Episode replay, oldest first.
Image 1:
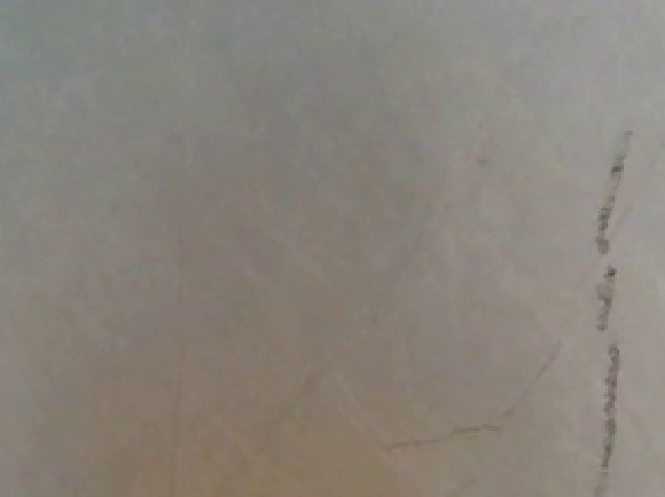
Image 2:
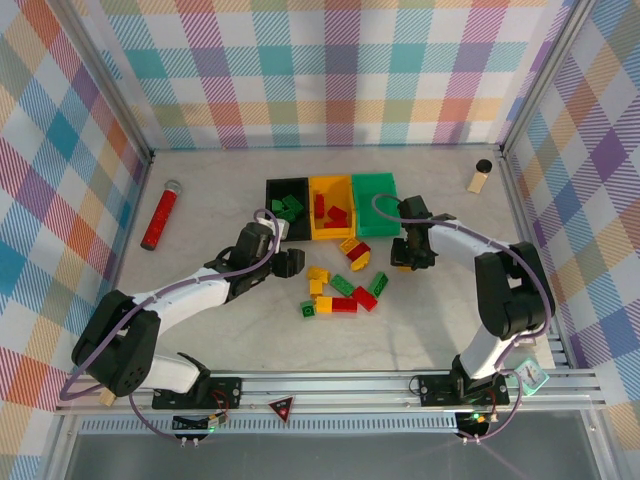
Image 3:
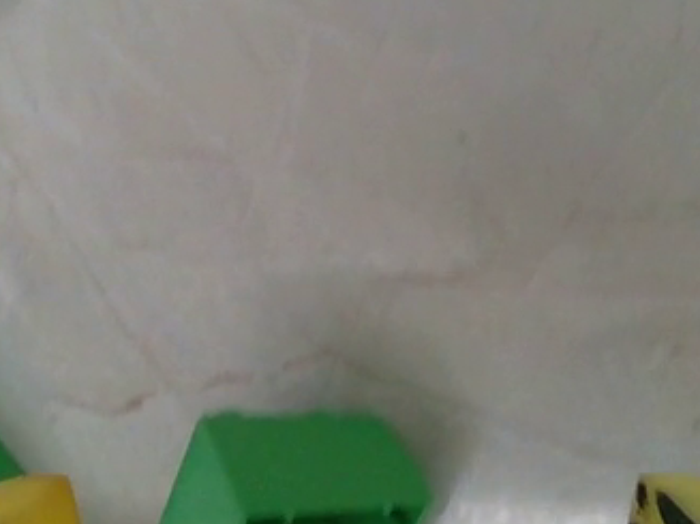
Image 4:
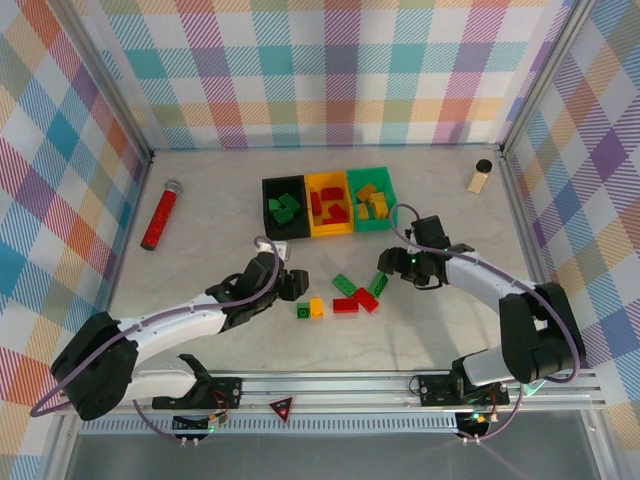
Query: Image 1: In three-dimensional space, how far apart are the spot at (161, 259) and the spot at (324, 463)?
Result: 3.0 cm.
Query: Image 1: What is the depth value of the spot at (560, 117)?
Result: 10.0 cm.
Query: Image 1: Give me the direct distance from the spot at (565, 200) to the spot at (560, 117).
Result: 0.9 cm.
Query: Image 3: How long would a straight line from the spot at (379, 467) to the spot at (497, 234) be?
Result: 3.9 cm.
